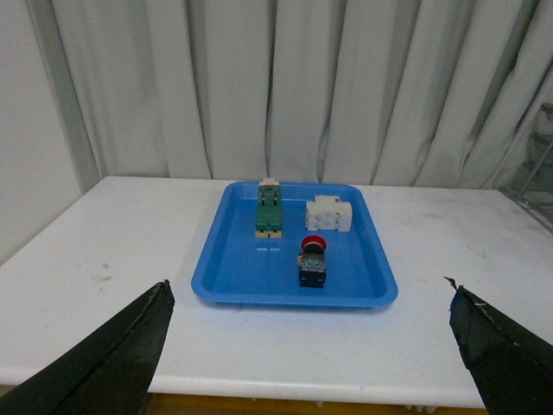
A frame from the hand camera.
range to the spot at (433, 184) (cm) = 73.5
the spot at (435, 80) distance to camera (cm) = 61.6
distance from camera to the spot at (454, 85) (cm) = 60.6
the spot at (543, 128) farther than the spot at (299, 249) by (cm) = 9.5
the spot at (73, 147) depth from viewpoint (cm) = 65.8
depth of the spot at (340, 52) (cm) = 58.0
